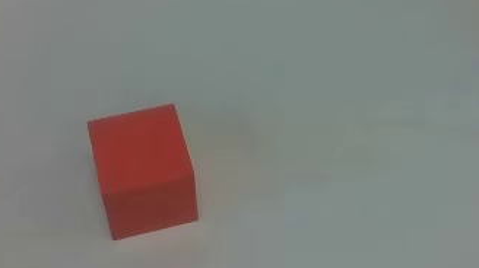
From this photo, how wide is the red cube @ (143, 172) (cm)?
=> I'd estimate 4.0 cm.
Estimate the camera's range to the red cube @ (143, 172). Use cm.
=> Looks like 37.9 cm.
